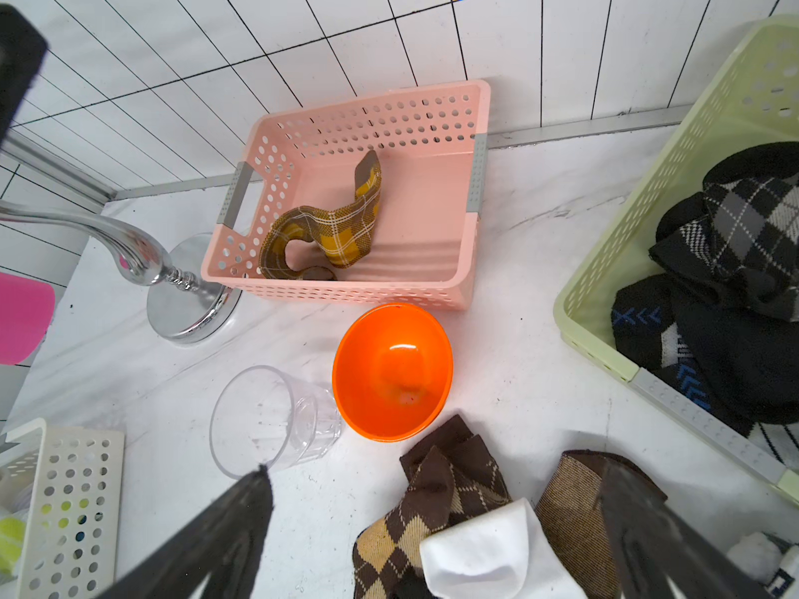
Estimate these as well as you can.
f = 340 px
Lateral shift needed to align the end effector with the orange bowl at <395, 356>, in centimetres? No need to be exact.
4 cm to the left
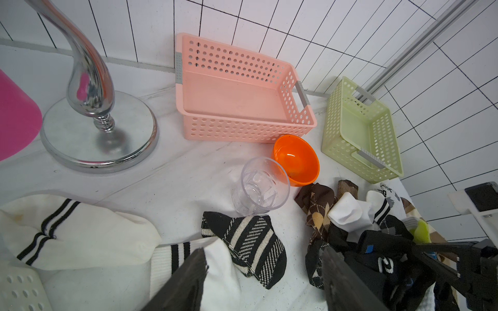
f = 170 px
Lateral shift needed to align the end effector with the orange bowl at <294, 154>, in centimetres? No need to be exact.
9 cm to the right
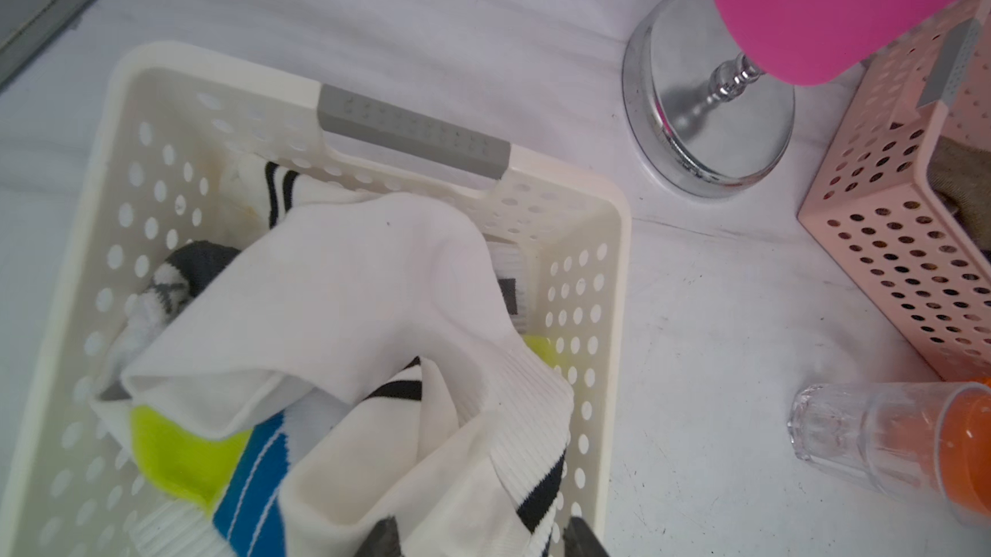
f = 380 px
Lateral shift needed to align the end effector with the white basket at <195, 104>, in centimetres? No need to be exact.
10 cm to the left
